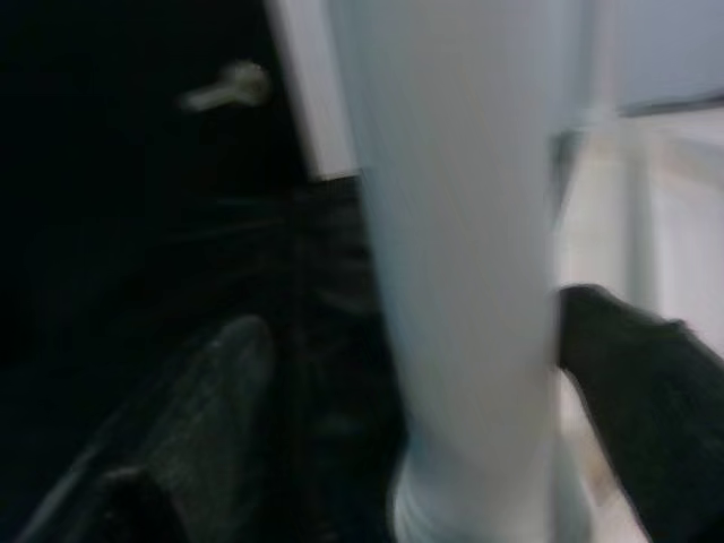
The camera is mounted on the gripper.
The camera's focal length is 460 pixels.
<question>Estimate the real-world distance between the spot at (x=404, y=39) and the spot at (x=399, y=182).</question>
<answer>2.2 centimeters.</answer>
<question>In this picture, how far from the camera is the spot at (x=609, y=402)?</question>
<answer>7.4 centimeters.</answer>
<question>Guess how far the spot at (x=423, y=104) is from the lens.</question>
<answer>7.2 centimeters.</answer>
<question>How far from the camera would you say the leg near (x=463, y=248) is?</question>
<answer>8.0 centimeters.</answer>
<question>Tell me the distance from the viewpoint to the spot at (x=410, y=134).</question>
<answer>7.4 centimeters.</answer>
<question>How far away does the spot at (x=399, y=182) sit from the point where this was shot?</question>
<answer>7.8 centimeters.</answer>
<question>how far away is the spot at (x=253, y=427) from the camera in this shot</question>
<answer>8.3 centimeters.</answer>
